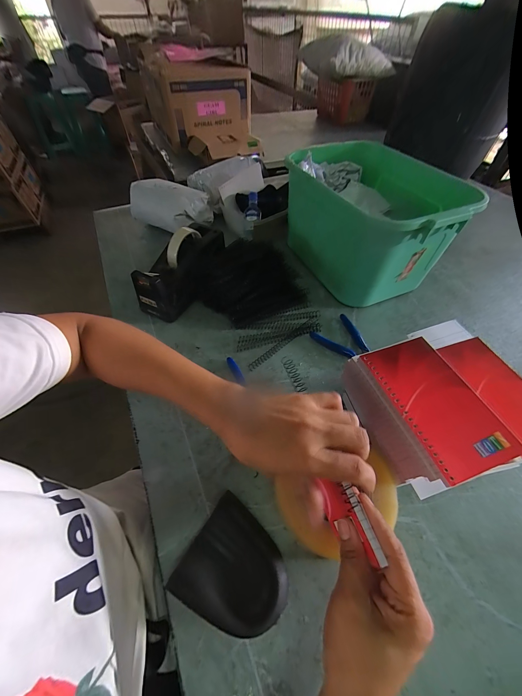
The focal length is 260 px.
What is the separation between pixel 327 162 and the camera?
0.595 m

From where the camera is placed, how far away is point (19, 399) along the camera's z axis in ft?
0.728

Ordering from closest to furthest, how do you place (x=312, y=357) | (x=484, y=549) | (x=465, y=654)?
(x=465, y=654), (x=484, y=549), (x=312, y=357)

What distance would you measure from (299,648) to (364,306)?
492 mm

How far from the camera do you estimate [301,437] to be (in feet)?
0.639

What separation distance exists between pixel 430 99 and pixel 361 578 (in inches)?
49.78

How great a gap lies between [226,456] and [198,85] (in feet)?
6.080

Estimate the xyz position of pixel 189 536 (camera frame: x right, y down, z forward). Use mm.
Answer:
(-82, 216, 295)

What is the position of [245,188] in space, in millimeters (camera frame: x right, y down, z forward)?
(-41, -430, 694)

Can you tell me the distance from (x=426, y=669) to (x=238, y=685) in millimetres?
173

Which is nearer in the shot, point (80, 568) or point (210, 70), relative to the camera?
point (80, 568)

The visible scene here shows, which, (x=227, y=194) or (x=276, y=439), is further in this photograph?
(x=227, y=194)

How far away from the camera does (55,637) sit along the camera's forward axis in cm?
15.9

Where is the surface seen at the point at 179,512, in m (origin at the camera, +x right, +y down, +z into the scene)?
(-0.098, 0.196, 0.308)

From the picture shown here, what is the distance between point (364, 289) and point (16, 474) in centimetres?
52.1

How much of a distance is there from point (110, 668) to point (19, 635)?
60 mm

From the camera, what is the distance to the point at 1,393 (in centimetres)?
20.4

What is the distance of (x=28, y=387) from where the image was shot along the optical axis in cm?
22.1

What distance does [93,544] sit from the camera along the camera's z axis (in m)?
0.200

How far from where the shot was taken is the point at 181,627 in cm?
25.3

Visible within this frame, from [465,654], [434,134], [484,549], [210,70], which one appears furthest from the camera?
[210,70]

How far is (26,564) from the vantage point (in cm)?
15.7
